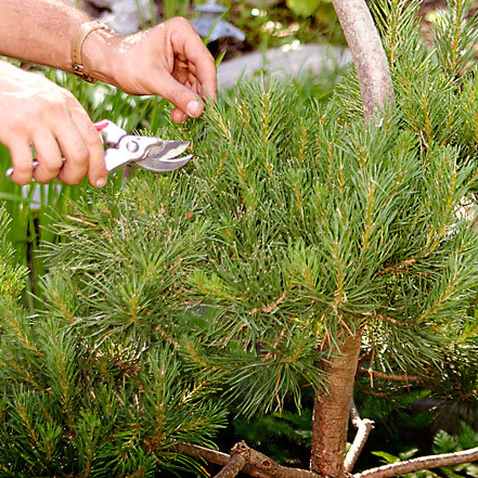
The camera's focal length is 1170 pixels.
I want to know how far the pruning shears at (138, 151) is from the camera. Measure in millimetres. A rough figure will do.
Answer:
1101mm
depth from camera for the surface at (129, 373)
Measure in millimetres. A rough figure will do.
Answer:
1049mm
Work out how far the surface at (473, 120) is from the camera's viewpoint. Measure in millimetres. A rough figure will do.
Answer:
1047mm
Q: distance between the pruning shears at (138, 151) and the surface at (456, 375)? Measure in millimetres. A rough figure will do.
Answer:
409mm
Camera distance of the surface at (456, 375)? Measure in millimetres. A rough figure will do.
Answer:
1195mm
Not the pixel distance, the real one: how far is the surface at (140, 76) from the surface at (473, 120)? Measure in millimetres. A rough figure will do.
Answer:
335mm
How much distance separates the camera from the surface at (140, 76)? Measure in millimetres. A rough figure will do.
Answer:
1193mm
